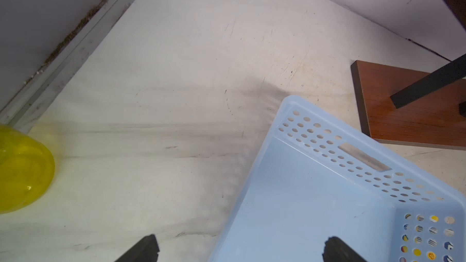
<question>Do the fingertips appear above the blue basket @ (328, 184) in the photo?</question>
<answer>No.</answer>
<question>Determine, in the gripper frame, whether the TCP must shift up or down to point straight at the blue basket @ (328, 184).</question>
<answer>The gripper should go down.</answer>
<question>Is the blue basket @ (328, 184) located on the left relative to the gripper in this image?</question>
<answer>No.</answer>
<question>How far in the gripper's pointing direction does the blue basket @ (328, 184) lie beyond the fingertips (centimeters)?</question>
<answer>I'd say 15.4 centimeters.</answer>
